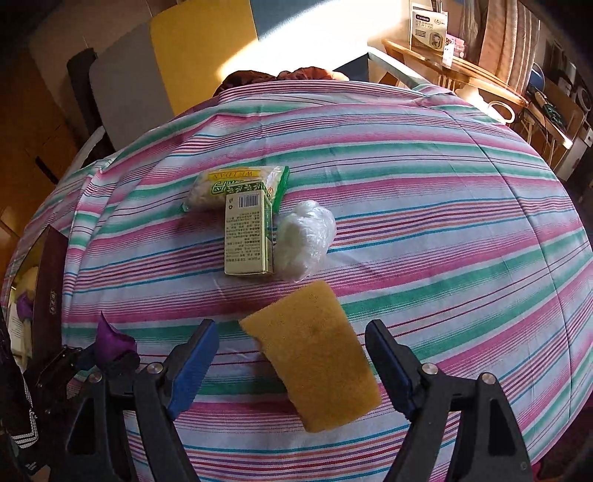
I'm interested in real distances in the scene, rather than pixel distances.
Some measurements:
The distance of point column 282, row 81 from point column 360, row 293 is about 0.355 m.
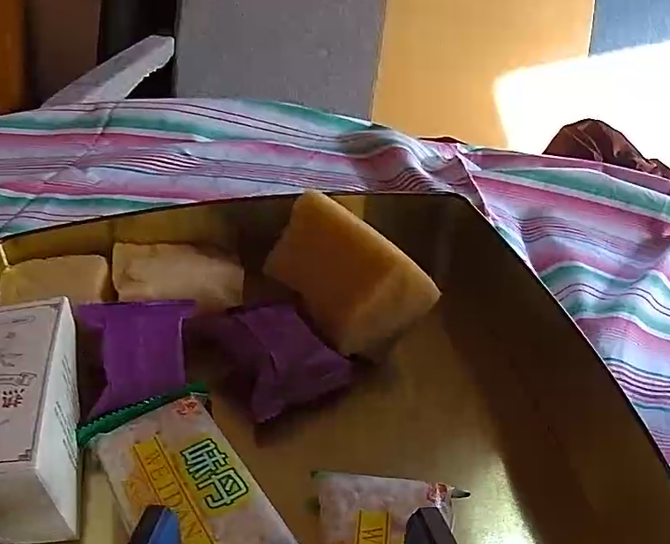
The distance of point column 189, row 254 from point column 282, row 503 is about 0.146 m.
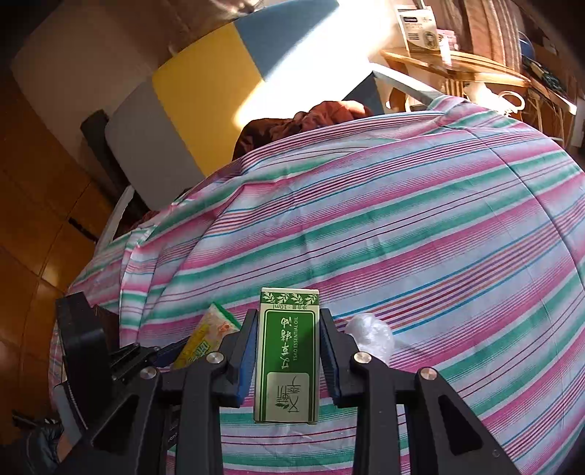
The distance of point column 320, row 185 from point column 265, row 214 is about 0.084 m.
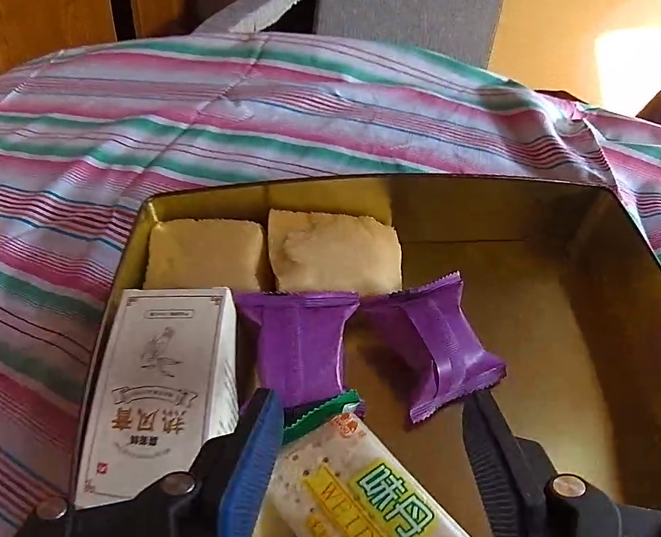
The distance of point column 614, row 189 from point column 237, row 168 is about 0.282 m.
